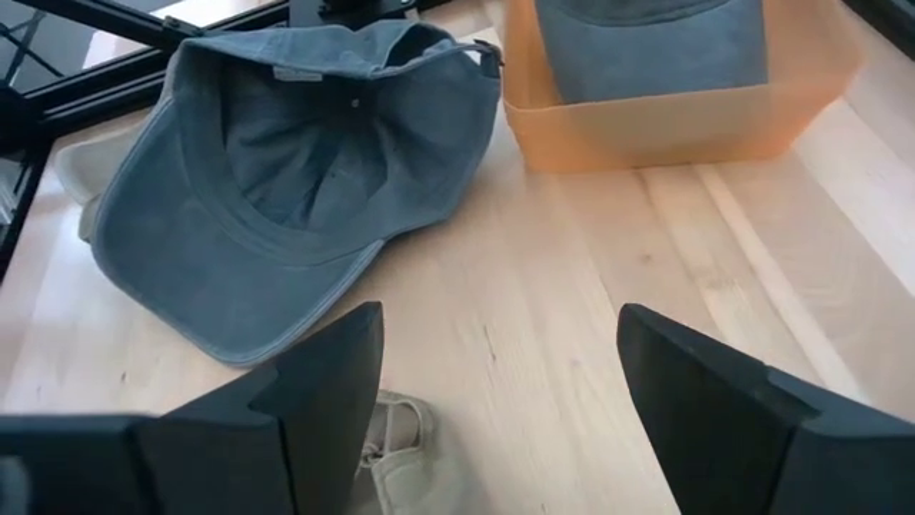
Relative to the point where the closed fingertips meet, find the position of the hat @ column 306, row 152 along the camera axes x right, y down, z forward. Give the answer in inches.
(-4.8, -3.8, 9.5)
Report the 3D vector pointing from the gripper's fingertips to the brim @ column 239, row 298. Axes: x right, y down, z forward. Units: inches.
(-6.2, 0.4, 8.2)
